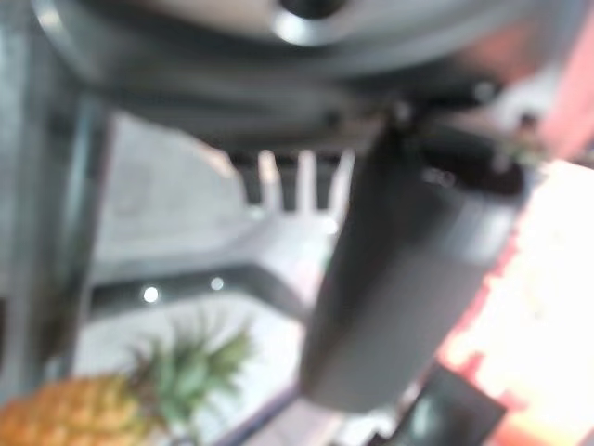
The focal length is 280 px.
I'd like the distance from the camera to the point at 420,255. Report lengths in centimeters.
About 5.2 cm from the camera.
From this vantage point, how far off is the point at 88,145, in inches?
6.5 in, roughly.
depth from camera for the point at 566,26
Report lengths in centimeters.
About 6.0 cm.
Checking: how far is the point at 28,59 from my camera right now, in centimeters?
Around 13.4 cm.
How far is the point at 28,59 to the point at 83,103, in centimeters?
That's roughly 2.8 cm.
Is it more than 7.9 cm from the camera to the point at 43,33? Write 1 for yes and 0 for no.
1
